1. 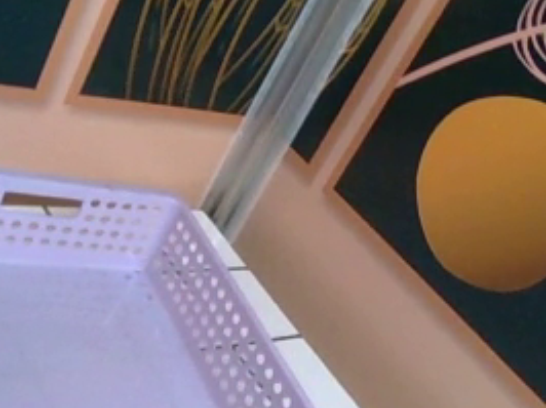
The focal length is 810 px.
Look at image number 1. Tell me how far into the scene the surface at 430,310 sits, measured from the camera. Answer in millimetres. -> 773 mm
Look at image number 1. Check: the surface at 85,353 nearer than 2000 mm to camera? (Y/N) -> Y
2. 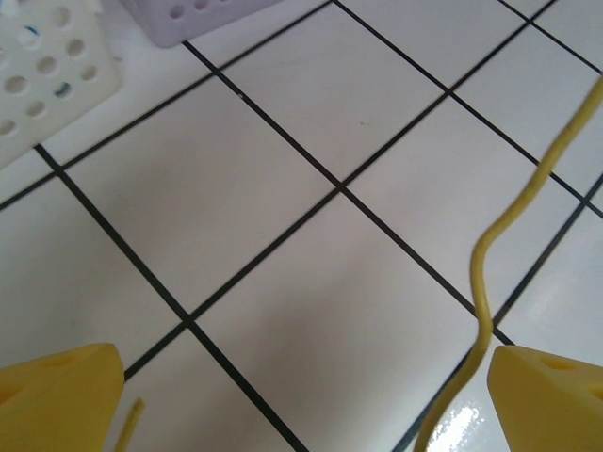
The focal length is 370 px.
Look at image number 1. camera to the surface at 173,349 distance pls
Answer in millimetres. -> 684 mm
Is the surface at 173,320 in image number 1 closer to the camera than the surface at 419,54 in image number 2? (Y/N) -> N
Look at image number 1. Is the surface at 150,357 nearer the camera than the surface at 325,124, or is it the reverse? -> the surface at 150,357
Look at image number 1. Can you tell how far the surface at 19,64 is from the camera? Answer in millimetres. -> 680 mm
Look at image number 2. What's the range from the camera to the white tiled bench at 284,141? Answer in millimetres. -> 202 mm
